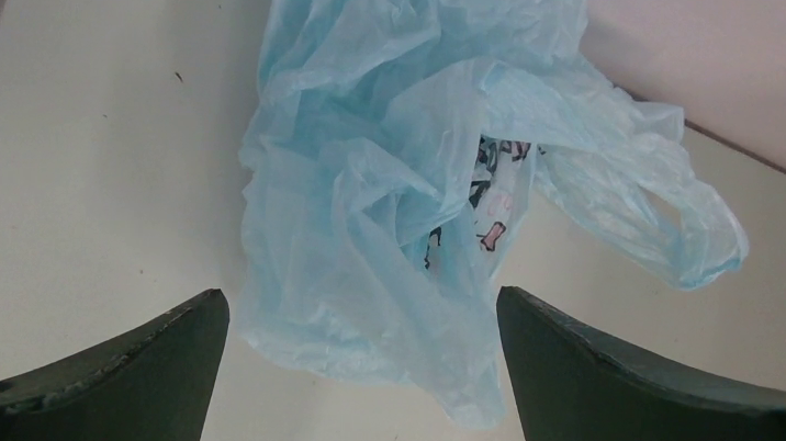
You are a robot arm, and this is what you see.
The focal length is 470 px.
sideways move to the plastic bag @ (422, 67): Right: 0.03 m
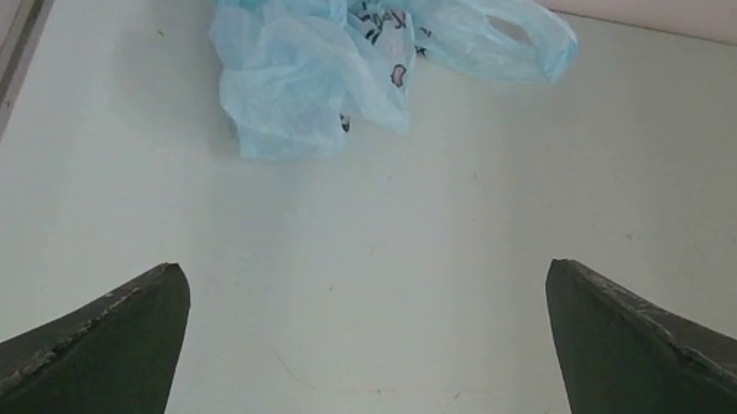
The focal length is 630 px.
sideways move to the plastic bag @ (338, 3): Left: 0.02 m
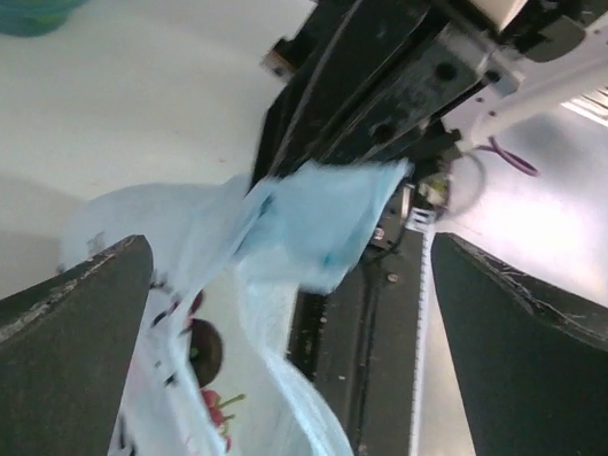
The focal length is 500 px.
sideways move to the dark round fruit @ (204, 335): Left: 0.08 m
